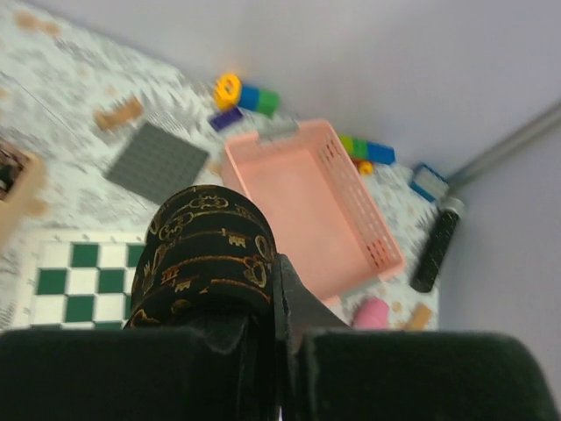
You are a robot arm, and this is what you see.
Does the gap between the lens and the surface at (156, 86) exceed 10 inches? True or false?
true
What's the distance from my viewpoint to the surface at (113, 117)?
24.3 inches
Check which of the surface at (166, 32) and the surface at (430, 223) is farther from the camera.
the surface at (430, 223)
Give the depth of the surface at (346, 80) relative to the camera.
26.6 inches
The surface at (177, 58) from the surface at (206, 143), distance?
7.2 inches
